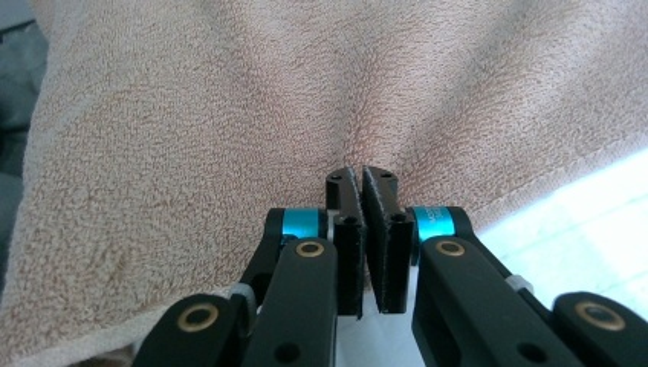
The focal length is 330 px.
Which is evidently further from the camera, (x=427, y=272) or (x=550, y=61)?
(x=550, y=61)

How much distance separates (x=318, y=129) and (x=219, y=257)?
0.08m

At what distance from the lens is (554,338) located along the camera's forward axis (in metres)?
0.05

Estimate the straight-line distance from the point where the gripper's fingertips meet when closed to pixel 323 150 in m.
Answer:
0.05

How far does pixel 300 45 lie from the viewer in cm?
18.9

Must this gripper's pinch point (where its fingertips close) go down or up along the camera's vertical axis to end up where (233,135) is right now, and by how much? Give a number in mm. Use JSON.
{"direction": "up", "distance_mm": 30}

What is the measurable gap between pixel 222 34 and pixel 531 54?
0.540 ft

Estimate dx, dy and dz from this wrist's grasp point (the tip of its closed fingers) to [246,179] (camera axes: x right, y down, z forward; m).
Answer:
(-0.042, -0.008, 0.034)

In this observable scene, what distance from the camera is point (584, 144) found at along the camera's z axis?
0.14m

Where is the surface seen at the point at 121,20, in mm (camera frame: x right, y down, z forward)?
(-121, -97, 197)

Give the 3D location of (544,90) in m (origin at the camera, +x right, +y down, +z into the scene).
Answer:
(0.107, -0.044, 0.159)

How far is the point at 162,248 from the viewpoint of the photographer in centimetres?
12.4

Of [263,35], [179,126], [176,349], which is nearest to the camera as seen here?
[176,349]

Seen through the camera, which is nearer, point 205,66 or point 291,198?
point 291,198

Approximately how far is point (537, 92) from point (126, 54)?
0.22 m

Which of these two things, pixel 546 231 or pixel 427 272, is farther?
pixel 546 231

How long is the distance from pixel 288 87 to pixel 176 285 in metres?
0.11

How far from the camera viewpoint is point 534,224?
0.419 feet

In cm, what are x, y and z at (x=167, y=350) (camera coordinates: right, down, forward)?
(-2.3, 2.5, 4.9)

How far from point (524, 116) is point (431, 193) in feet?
0.20

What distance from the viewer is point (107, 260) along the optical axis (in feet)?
0.39

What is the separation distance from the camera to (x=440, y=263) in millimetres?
66

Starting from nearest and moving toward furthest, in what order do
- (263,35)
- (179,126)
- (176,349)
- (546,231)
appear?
(176,349), (546,231), (179,126), (263,35)

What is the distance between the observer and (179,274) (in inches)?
4.62

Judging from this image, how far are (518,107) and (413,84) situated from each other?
50 millimetres

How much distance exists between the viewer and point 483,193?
133 mm

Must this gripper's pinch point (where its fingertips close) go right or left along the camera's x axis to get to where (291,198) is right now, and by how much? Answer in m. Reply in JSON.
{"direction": "left", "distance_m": 0.022}
